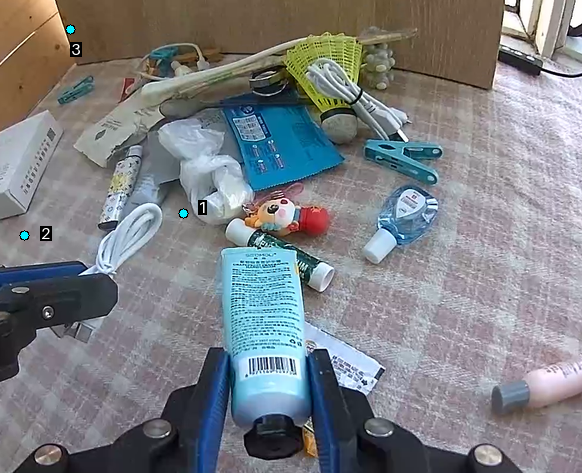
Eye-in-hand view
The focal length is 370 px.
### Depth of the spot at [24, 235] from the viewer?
0.278 meters.

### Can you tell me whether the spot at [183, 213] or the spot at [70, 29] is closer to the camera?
The spot at [183, 213].

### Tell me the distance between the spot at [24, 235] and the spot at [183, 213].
0.173 meters.

